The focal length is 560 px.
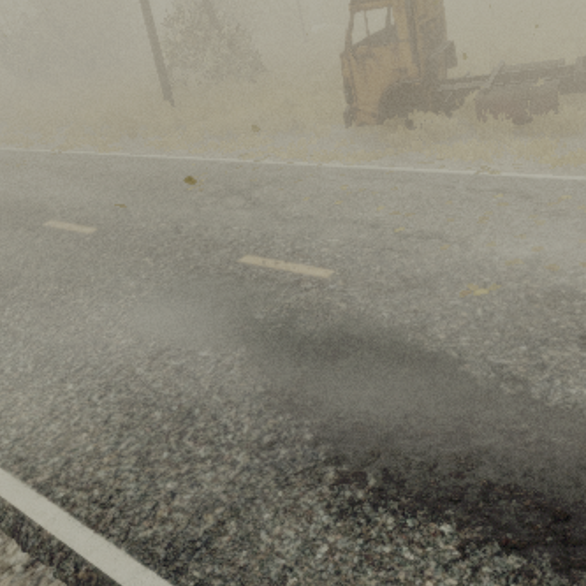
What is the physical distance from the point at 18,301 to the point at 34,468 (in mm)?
3678

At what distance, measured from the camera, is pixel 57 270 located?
889cm

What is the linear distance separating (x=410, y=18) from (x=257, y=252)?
19.2ft

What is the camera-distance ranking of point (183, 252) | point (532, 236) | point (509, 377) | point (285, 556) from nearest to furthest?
1. point (285, 556)
2. point (509, 377)
3. point (532, 236)
4. point (183, 252)

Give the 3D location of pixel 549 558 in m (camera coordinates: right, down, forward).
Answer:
(1.47, 1.54, 2.90)

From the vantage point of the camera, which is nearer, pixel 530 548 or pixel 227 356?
pixel 530 548

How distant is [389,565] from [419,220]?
5.04 metres

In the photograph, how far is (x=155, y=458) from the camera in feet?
15.5

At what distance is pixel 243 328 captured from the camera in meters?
6.08

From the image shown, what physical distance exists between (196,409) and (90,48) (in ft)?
109

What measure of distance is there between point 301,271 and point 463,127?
6.33 metres

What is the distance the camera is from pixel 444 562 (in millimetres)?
3113

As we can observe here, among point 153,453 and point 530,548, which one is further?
point 153,453

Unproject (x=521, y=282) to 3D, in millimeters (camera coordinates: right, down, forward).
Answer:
(2316, -108, 5424)

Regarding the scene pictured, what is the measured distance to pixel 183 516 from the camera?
13.5ft

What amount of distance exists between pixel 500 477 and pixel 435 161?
300 inches

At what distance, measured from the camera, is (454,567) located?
306cm

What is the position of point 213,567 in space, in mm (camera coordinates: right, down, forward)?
(-504, 1799, 3653)

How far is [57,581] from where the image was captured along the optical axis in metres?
4.13

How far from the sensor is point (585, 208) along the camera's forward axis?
656cm

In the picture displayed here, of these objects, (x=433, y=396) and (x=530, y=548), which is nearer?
(x=530, y=548)

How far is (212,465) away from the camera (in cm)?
446

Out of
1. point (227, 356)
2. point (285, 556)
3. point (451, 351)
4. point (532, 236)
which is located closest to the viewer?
point (285, 556)
